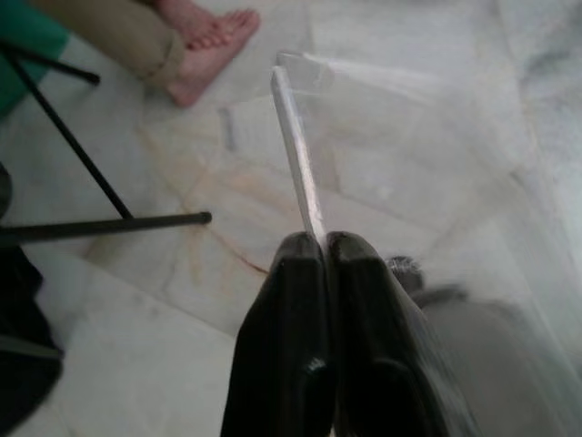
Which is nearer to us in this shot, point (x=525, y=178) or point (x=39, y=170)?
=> point (x=525, y=178)
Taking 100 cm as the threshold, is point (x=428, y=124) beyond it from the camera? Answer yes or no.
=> No
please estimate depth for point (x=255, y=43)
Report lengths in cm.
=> 71.5
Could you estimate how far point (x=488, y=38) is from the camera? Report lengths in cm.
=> 64.5
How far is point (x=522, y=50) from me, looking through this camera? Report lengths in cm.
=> 63.5
